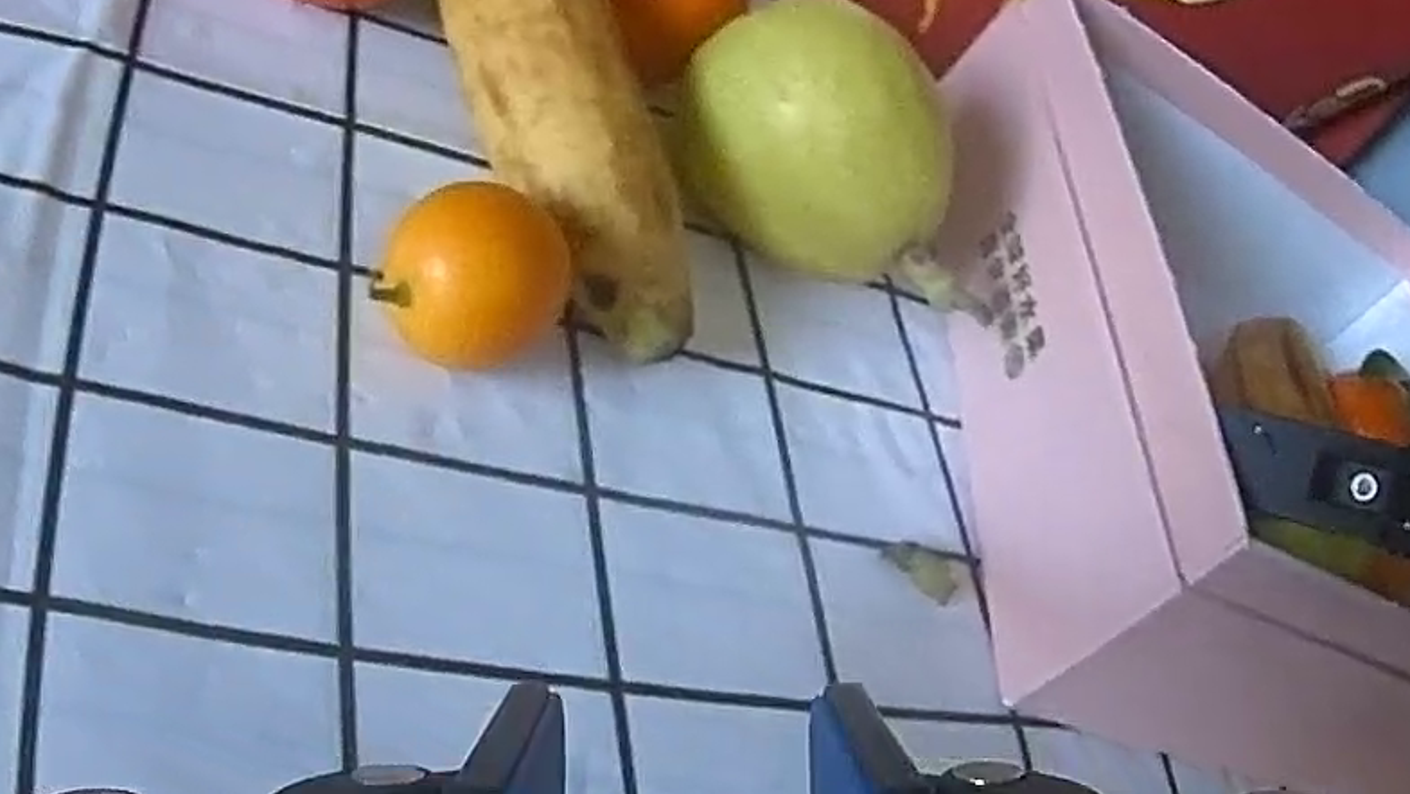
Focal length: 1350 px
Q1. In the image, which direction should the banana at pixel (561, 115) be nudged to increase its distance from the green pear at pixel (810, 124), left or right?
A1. left

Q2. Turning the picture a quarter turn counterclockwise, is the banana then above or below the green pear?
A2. below

